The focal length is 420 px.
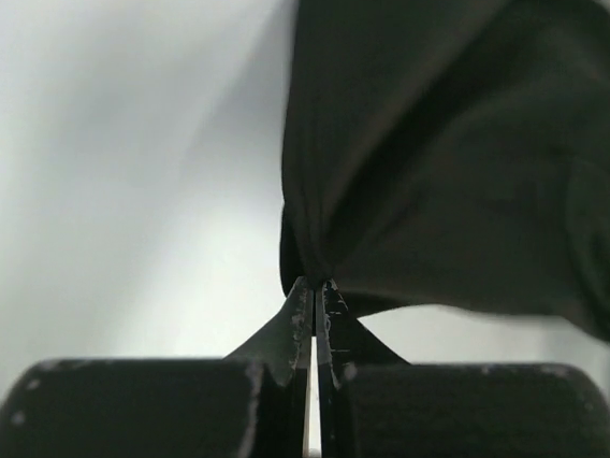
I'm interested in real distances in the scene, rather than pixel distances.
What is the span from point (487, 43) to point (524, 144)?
0.261ft

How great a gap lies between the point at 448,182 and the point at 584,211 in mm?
126

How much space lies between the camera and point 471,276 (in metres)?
0.305

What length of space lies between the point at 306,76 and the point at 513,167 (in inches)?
6.66

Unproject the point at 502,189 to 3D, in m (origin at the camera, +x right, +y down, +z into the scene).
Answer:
(0.148, -0.030, 0.308)

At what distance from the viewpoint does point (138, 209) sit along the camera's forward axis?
298 mm

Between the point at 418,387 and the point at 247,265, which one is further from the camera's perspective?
the point at 247,265

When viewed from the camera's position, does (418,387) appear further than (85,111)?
No

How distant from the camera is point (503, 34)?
1.002ft

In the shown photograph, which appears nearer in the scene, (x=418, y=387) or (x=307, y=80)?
(x=418, y=387)

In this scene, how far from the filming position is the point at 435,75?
281 millimetres

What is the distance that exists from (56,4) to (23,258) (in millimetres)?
164

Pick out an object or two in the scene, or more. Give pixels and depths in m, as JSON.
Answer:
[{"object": "cloth", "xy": [455, 169], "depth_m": 0.294}]

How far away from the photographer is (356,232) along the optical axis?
26.5 centimetres

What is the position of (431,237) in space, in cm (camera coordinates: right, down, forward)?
(8.9, 0.5, 29.2)

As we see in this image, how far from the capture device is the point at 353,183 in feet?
0.849

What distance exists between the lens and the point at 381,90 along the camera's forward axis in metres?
0.267

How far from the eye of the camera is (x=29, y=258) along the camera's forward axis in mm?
276
